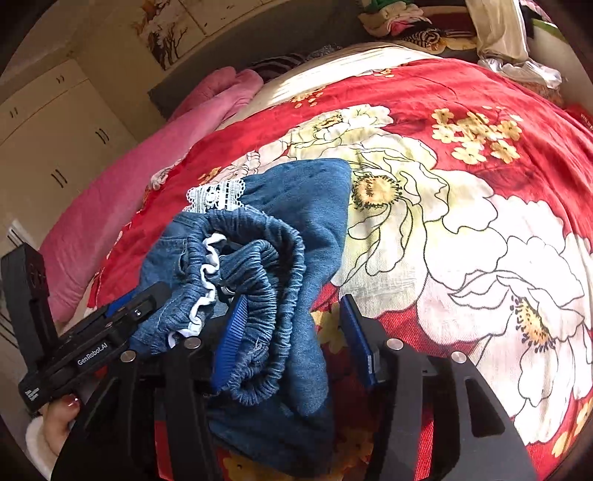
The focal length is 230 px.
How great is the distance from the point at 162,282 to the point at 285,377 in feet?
0.395

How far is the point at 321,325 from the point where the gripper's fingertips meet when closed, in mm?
20

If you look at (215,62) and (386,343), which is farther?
(215,62)

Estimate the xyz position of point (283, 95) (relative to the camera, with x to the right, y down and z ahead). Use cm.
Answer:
(-3.6, -47.8, 62.0)

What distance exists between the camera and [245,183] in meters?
0.191

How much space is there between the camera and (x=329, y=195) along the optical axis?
0.143 m

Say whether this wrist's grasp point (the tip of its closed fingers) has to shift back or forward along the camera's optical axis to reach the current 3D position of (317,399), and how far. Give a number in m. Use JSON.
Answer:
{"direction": "back", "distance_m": 0.044}

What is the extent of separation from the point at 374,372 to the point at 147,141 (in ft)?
2.767

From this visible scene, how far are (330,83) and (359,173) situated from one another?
0.435m

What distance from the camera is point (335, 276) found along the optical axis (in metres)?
0.131

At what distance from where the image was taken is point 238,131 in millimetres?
452

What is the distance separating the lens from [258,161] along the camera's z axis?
0.281 m

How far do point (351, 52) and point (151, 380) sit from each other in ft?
4.319

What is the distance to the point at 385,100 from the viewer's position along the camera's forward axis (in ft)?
0.828

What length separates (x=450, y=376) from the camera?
52 mm

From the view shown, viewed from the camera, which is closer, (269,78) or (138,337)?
(138,337)

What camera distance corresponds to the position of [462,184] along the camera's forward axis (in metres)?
0.125

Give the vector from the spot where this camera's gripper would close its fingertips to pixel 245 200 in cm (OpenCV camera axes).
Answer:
(-4.1, -7.2, 5.2)

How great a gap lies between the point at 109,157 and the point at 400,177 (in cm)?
296.8

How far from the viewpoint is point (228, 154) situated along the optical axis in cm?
38.4

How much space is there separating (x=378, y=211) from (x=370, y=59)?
737mm

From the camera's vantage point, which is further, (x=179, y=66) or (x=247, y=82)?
(x=179, y=66)

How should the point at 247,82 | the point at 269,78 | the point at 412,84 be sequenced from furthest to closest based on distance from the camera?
the point at 269,78, the point at 247,82, the point at 412,84

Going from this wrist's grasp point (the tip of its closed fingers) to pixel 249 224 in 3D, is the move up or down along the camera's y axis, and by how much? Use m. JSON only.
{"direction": "up", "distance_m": 0.048}

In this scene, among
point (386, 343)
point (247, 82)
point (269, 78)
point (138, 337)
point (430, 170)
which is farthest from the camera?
point (269, 78)

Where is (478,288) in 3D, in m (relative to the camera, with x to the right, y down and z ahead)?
(0.093, 0.022, 0.085)

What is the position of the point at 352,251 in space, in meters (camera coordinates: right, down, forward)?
(0.036, 0.005, 0.138)
